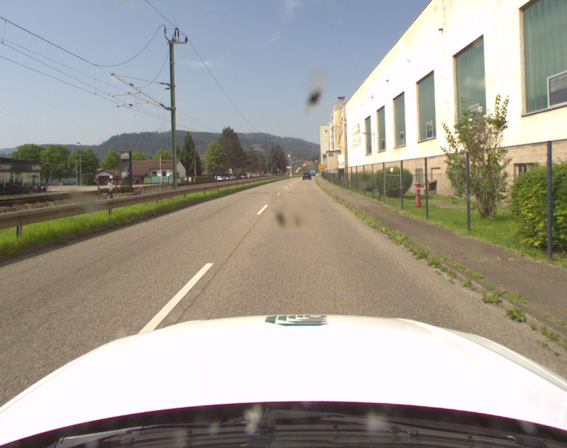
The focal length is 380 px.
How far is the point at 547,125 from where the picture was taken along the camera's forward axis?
1212 cm

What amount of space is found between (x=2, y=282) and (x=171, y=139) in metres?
22.0

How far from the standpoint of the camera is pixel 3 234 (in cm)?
866

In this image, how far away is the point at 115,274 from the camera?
19.6 feet

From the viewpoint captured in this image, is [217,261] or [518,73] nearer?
[217,261]

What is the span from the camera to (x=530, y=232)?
6407mm

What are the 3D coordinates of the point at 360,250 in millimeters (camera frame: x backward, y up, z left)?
(-7581, -493, -1521)

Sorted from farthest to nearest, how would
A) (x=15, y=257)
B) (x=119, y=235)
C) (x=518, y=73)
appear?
(x=518, y=73)
(x=119, y=235)
(x=15, y=257)

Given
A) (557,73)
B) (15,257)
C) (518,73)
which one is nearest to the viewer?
(15,257)

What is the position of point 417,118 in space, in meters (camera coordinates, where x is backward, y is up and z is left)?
(-24.24, 6.94, -8.89)

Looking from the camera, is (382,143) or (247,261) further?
(382,143)

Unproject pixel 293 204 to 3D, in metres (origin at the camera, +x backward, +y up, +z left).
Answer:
(-18.66, 1.00, -0.51)

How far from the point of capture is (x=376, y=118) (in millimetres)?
35141

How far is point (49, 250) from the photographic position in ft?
25.9

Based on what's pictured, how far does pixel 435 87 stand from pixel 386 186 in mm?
6971

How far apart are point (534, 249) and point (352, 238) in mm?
3704

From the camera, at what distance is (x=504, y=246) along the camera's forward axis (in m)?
7.12

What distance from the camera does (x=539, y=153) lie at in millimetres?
12602

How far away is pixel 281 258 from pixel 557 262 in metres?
4.40

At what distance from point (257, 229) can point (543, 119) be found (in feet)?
33.7

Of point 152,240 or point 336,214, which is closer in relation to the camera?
point 152,240

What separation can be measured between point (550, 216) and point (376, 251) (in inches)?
113

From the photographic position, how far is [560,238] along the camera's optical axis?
6.07 m
